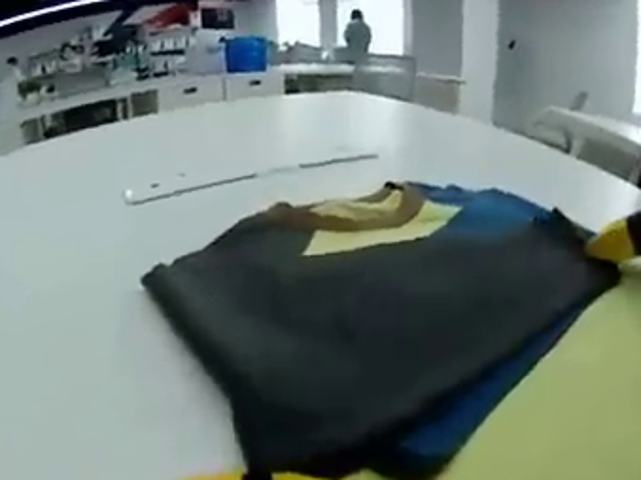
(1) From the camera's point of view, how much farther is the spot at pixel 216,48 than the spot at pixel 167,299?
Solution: 2.41 m behind.
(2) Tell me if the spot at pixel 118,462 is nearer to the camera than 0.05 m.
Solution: no
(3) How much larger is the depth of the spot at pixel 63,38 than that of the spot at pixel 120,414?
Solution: I'd say 4.52 m.
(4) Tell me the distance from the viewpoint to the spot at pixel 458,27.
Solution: 3.59 m from the camera.
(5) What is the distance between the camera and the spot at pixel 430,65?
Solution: I'd say 4.07 m.
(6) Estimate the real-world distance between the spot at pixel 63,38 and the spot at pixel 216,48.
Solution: ~4.08 m
